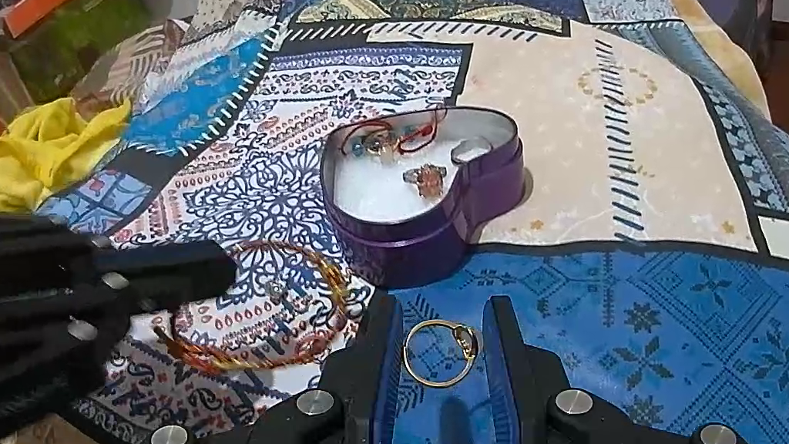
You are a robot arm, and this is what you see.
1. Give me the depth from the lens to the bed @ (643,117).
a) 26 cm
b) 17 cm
a) 26 cm
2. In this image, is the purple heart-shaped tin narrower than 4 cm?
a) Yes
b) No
b) No
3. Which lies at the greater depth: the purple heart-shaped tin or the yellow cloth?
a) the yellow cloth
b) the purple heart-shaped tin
a) the yellow cloth
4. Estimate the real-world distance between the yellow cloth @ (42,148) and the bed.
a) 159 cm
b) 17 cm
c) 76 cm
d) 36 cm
c) 76 cm
